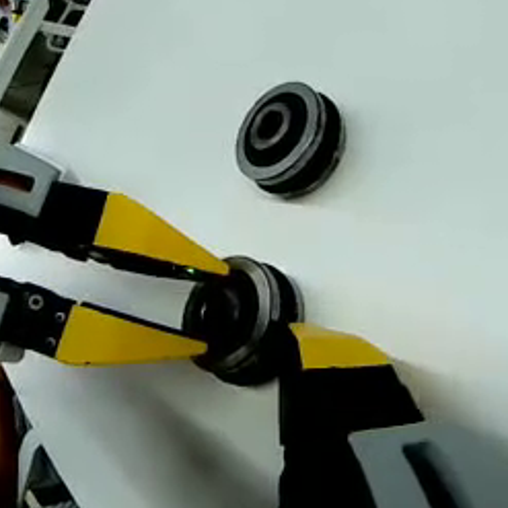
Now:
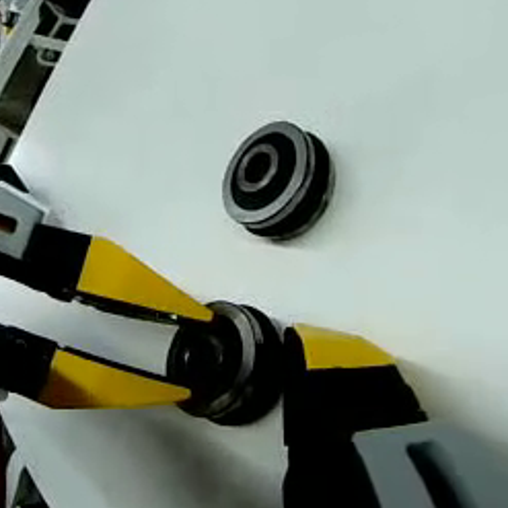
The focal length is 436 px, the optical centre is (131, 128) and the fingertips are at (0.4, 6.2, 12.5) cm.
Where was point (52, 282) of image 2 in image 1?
[68, 241]
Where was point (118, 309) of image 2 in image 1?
[134, 265]
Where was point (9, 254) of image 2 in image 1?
[26, 212]
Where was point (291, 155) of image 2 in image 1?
[302, 113]
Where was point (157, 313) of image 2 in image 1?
[174, 267]
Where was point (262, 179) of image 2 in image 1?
[273, 137]
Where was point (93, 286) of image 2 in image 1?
[110, 241]
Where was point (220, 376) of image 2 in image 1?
[236, 331]
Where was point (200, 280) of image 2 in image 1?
[215, 235]
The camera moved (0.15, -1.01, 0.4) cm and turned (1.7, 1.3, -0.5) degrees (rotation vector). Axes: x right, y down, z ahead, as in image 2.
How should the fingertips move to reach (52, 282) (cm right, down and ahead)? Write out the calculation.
In image 1: (68, 241)
Lens distortion: too large to triangulate
Depth: about 13.9 cm
Right of the camera: about -2.7 cm
Down from the camera: about 5.2 cm
Offset = (right, down, depth) - fingertips = (-2.7, 5.2, 13.9) - (0.4, 6.2, 12.5) = (-3.1, -1.0, 1.4) cm
Is that point where the fingertips would close? maybe
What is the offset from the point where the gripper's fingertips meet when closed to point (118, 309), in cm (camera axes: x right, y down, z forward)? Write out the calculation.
In image 1: (134, 265)
Lens distortion: too large to triangulate
Depth: about 13.7 cm
Right of the camera: about -0.4 cm
Down from the camera: about 6.0 cm
Offset = (right, down, depth) - fingertips = (-0.4, 6.0, 13.7) - (0.4, 6.2, 12.5) = (-0.8, -0.2, 1.2) cm
Is that point where the fingertips would close? maybe
